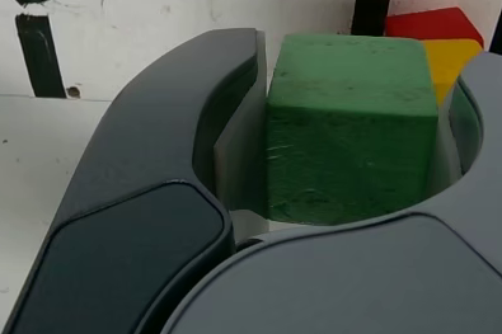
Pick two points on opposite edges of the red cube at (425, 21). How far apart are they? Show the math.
True size ≈ 4.6 cm
Edges: (387, 16), (476, 28)
Size in pixels = √((476 - 387)² + (28 - 16)²) = 90 px
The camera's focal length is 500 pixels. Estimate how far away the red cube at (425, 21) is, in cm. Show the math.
Distance = focal length × true size / size in pixels = 500 × 4.6 / 90 = 25.6 cm
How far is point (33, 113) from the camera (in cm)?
31.7
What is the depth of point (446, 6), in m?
0.268
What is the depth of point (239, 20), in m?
0.277
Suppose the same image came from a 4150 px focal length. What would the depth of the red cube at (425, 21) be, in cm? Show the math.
Distance = focal length × true size / size in pixels = 4150 × 4.6 / 90 = 212.1 cm
